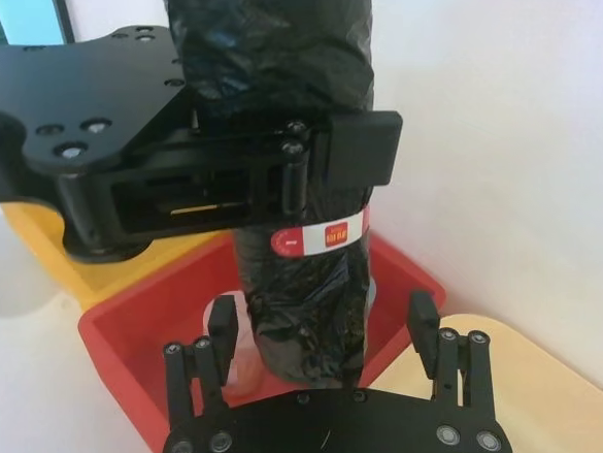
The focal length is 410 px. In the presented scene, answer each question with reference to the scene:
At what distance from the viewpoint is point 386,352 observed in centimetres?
29.3

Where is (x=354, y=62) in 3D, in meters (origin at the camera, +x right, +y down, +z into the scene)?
(0.012, -0.037, 0.092)

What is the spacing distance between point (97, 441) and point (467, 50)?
381mm

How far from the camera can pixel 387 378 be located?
281 millimetres

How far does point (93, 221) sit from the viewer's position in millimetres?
90

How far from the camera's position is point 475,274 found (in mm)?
330

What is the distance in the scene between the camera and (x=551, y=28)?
0.727 ft

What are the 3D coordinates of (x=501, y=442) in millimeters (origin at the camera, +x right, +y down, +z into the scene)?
(44, 48, 88)

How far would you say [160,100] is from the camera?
0.103 m

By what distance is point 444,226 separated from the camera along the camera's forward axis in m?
0.332

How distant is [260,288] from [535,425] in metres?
0.313

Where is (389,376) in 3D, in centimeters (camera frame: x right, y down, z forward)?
(6.2, 10.6, 28.4)

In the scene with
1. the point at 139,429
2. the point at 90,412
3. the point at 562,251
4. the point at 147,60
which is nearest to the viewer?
the point at 147,60

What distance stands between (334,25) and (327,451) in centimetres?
9.1

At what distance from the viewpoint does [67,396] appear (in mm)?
318

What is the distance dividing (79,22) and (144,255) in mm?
554

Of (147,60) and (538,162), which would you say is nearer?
(147,60)

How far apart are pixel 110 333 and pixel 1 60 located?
0.248m

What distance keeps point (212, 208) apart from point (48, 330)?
1.084ft

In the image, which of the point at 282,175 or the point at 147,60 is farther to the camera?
the point at 147,60

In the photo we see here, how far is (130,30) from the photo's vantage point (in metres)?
0.144

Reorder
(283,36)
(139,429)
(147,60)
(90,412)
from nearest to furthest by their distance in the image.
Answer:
1. (283,36)
2. (147,60)
3. (139,429)
4. (90,412)

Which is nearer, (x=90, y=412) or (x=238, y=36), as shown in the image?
(x=238, y=36)
